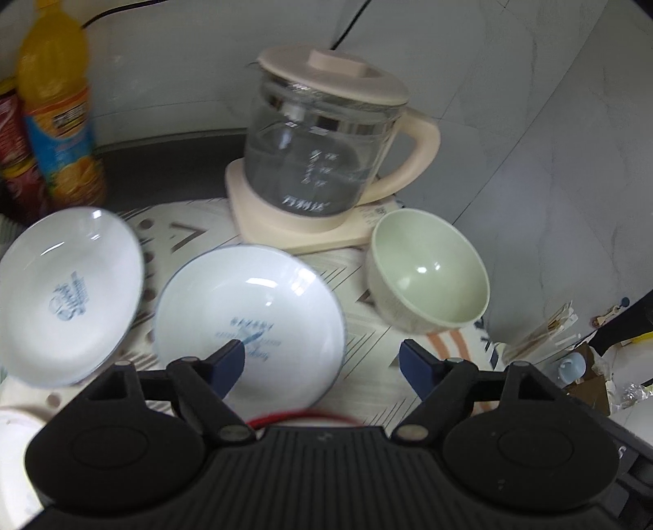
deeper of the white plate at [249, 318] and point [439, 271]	Point [439, 271].
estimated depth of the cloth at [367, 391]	0.278 m.
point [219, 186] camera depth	0.363 m.
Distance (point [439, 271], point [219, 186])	0.298 m.
